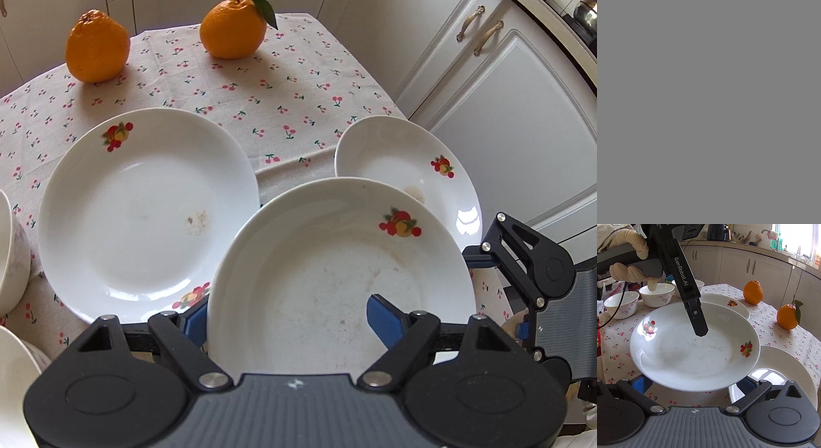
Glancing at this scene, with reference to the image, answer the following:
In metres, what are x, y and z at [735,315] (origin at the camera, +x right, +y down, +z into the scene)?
(0.040, -0.031, 0.193)

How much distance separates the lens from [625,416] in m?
0.04

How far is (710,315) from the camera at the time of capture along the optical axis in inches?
8.16

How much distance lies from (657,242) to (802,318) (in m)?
1.10

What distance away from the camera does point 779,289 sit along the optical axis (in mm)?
921

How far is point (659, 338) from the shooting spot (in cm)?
16.6

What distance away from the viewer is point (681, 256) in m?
0.12

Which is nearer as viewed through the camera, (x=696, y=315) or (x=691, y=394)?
(x=696, y=315)

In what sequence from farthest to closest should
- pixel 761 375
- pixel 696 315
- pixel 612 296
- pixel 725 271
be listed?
pixel 725 271
pixel 612 296
pixel 761 375
pixel 696 315

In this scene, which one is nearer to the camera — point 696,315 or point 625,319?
point 696,315

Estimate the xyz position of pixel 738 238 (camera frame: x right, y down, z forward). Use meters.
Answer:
(0.430, -1.300, 1.323)

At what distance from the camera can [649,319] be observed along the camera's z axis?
0.548ft

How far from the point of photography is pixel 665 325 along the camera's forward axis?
0.18 meters

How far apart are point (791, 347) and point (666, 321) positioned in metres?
0.33

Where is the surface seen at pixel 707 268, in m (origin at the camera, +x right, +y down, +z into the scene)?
(0.002, -0.832, 1.438)

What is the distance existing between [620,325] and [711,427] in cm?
33.6

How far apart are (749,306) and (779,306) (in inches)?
28.28

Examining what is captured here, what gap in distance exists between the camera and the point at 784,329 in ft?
1.23

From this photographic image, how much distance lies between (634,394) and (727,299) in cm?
38.7

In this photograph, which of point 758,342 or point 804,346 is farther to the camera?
point 804,346

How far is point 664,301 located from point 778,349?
32.0cm

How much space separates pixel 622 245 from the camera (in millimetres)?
125

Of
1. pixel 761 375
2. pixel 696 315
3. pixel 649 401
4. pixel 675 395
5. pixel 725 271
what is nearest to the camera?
pixel 649 401
